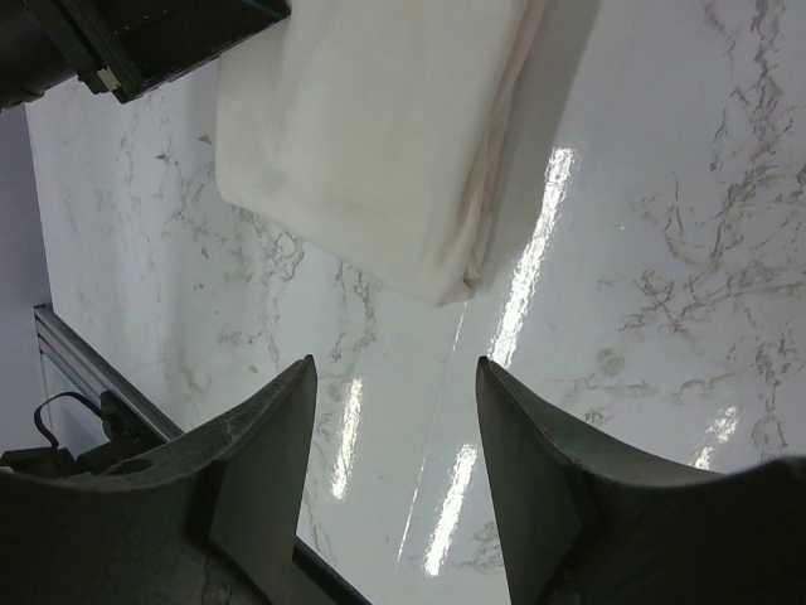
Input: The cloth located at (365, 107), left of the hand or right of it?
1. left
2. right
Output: 1
